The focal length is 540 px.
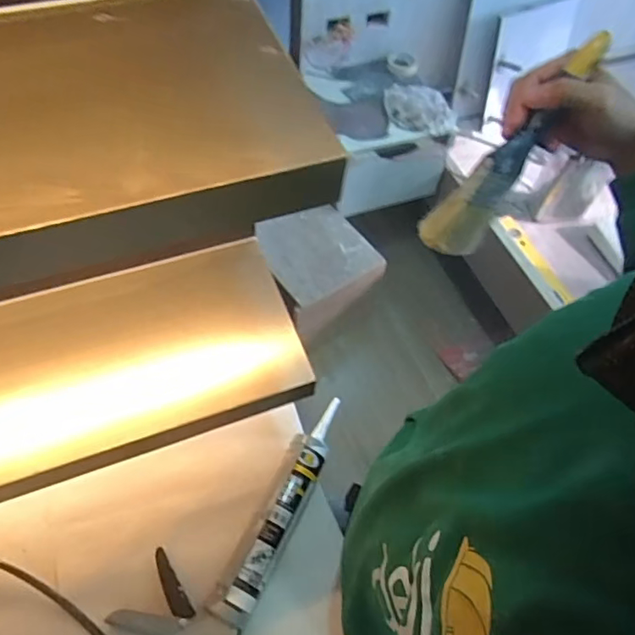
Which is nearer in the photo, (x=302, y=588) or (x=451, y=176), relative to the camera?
(x=302, y=588)

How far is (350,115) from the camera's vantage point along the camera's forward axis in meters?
1.444

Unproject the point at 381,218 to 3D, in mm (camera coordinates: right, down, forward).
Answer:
(204, -317, 1710)

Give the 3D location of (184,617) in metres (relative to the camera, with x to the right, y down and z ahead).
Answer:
(-0.149, 0.334, 0.598)

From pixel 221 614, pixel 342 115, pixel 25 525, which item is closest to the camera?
pixel 221 614

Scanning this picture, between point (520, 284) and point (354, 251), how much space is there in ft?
1.838

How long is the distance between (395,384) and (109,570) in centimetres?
120.4

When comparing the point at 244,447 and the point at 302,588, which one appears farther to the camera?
the point at 244,447

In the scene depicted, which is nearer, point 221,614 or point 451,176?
point 221,614

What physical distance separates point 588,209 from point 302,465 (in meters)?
1.227

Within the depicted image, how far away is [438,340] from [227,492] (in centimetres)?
114.1

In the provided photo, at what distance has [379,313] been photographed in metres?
1.733

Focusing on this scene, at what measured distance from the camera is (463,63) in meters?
1.642

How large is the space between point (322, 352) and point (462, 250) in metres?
1.232

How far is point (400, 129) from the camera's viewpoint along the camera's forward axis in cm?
146.7

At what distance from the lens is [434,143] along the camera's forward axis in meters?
1.507

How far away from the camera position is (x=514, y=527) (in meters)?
0.248

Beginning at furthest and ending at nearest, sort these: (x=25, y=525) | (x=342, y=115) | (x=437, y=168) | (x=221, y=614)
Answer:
(x=437, y=168), (x=342, y=115), (x=25, y=525), (x=221, y=614)

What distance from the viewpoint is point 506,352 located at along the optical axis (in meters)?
0.367

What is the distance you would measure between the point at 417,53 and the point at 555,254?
743 millimetres

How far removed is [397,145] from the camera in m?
1.479

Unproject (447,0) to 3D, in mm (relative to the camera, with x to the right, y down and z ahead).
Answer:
(370, -903, 1527)

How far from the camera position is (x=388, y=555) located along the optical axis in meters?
0.412
